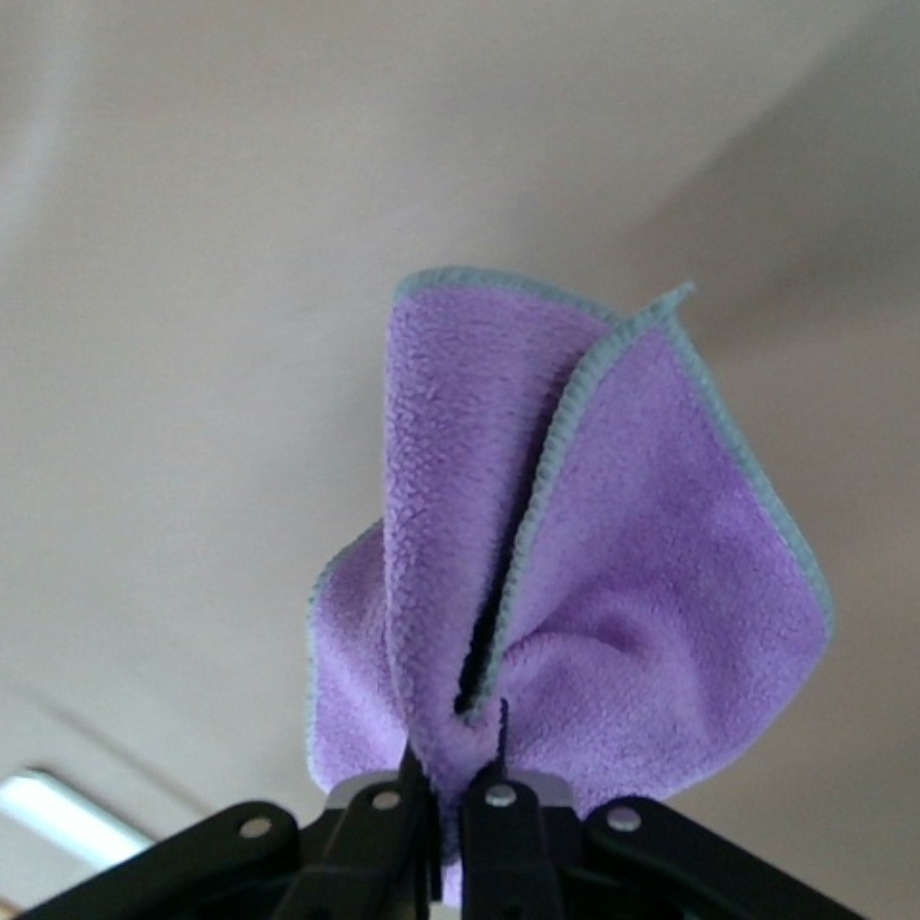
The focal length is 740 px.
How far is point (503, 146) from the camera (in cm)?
29.9
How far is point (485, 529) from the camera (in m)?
0.137
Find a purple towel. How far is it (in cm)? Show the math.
Location: (587, 556)
Edge pixels: (368, 529), (817, 572)
Span in the image = √((817 − 368)² + (572 − 529)²) = 451 px
Real span ≈ 10.7 cm
Distance from the camera = focal length × real span / span in the image = 740 × 10.7 / 451 = 17.6 cm
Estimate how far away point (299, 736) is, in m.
0.573
